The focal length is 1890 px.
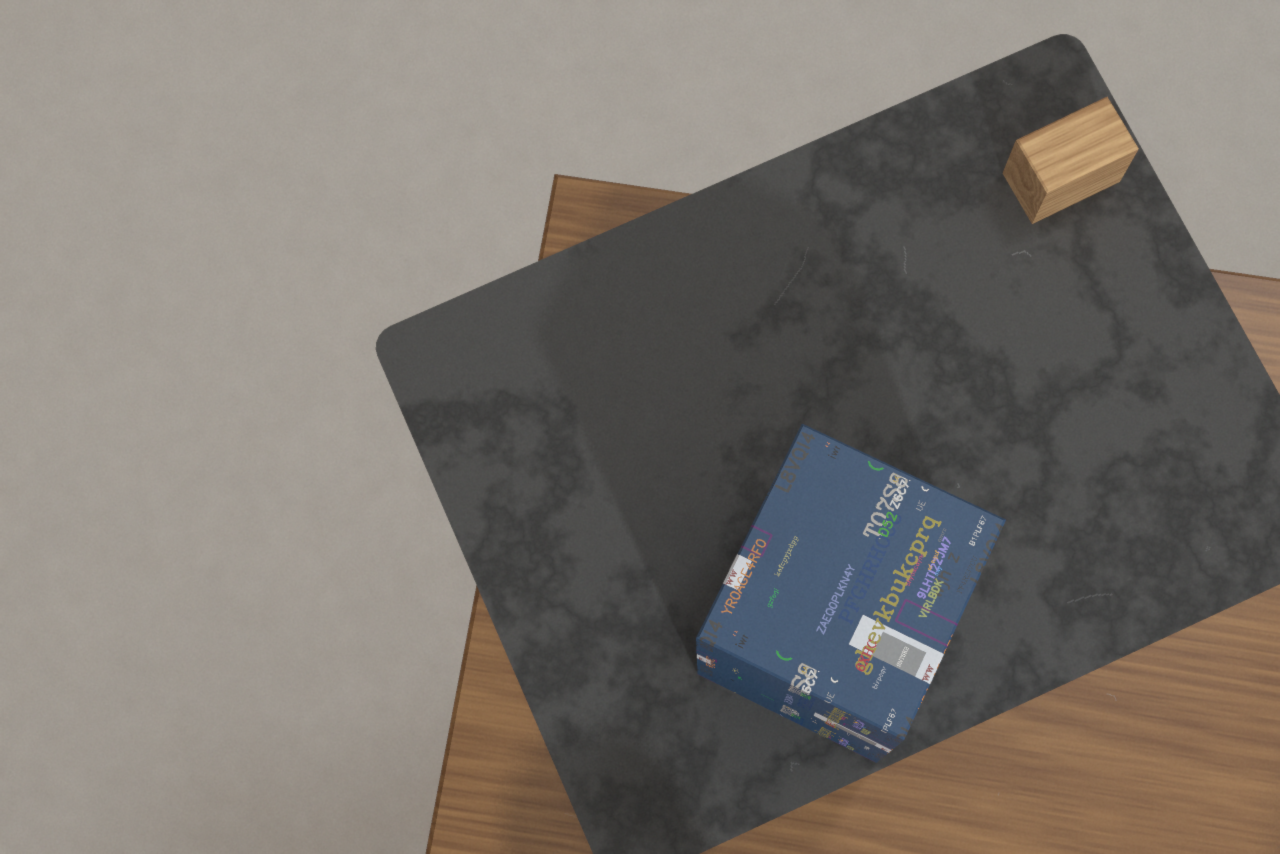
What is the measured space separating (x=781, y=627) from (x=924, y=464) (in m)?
0.137

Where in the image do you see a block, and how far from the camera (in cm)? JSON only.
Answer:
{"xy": [1069, 160], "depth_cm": 69.5}

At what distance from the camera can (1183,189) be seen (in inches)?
59.28

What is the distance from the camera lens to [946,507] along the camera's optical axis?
0.599m

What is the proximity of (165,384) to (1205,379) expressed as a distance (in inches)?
38.65

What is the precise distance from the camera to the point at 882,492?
60.1cm

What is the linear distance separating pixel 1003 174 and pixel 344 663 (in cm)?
84.2

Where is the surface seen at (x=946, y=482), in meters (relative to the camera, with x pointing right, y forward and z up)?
(0.114, 0.702, -0.021)

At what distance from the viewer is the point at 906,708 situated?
58.4 cm

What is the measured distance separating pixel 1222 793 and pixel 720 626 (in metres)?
0.210

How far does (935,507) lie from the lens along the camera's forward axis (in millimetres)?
600

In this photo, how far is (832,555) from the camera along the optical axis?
1.958ft

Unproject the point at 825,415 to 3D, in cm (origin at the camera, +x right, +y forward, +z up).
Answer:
(7.0, 71.0, 0.4)

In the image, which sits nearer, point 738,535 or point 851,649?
point 851,649

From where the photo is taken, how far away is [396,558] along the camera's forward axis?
1.455 meters

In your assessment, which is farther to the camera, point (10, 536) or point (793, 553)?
point (10, 536)

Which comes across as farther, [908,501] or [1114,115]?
[1114,115]

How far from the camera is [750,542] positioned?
599 mm
